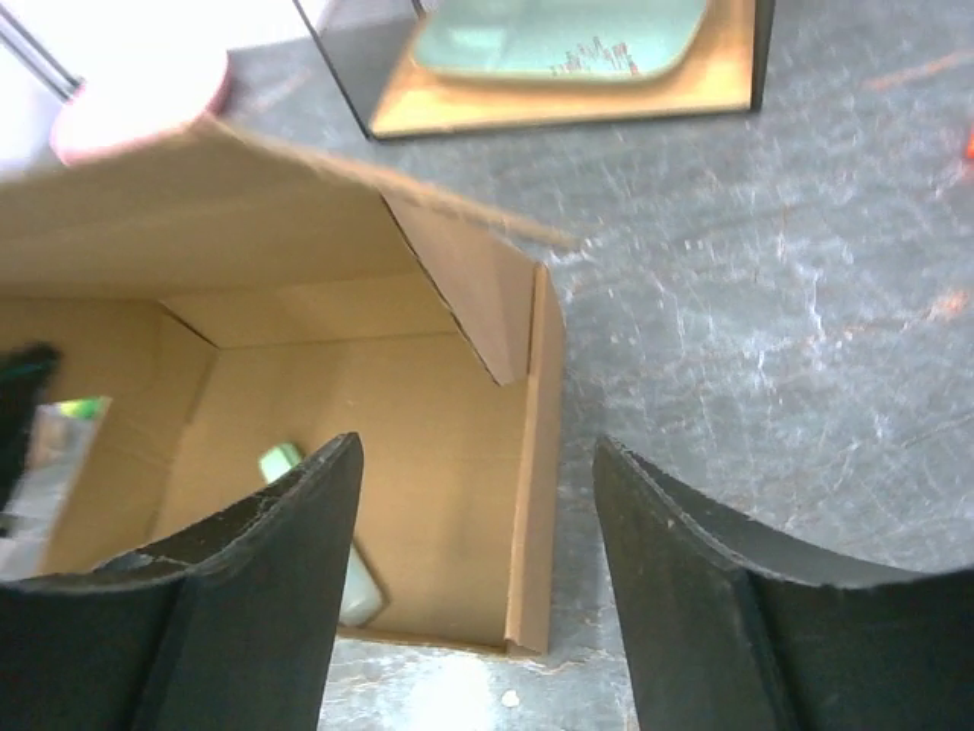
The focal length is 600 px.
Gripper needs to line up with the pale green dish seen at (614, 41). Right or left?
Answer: right
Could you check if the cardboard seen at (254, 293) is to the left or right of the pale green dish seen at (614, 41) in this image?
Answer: left
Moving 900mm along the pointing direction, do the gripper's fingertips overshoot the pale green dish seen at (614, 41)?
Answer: yes
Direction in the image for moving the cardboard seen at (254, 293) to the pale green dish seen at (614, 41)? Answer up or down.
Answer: up
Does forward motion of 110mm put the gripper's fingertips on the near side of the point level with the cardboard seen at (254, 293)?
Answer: yes
